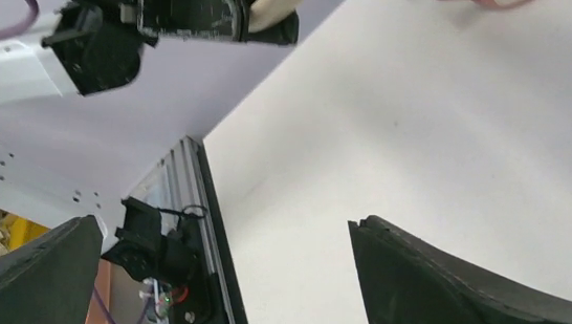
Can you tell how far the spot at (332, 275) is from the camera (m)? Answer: 0.49 meters.
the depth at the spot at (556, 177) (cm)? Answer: 40 centimeters.
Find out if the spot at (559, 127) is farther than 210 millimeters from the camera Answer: Yes.
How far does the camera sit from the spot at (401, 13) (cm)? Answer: 63 centimeters.
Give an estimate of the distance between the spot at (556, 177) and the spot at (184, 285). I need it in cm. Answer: 46 centimeters.
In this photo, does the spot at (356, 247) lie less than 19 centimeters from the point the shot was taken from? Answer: Yes.
